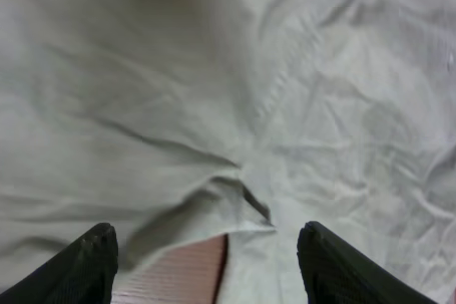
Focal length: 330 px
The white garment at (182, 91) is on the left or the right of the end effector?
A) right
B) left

B

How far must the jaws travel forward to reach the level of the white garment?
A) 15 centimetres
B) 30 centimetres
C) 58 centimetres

A

